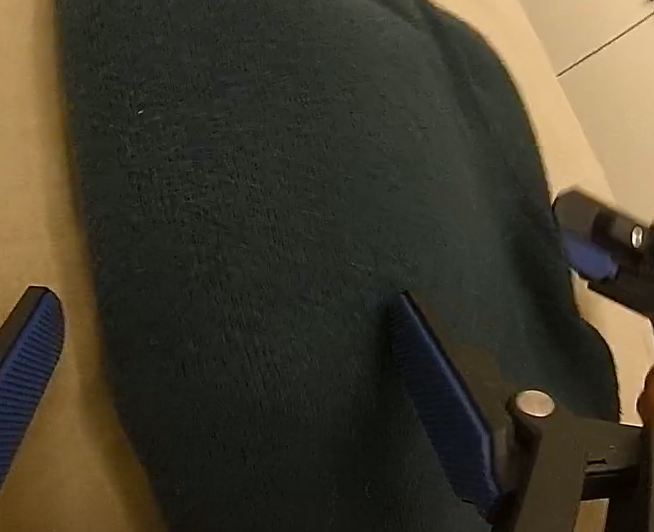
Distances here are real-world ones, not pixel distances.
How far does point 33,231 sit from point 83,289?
0.024 meters

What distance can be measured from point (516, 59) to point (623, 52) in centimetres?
104.3

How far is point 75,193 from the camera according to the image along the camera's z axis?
155 mm

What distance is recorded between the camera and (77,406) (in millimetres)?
135

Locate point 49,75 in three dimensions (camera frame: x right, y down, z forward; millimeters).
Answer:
(-97, -64, 157)

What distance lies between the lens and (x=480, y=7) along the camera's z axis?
50.5 centimetres

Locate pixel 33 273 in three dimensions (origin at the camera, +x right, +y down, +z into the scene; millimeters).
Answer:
(-86, 5, 139)

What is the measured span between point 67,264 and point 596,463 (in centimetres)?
14.8

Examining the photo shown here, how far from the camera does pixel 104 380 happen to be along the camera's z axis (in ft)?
0.471

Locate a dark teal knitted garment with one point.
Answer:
[267, 152]

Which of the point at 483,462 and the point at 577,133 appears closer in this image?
the point at 483,462

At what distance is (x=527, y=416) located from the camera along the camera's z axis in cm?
9.1

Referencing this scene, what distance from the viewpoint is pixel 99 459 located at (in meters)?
0.135

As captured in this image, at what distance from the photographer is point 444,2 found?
16.76 inches

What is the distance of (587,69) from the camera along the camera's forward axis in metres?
1.341

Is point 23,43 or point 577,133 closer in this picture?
point 23,43
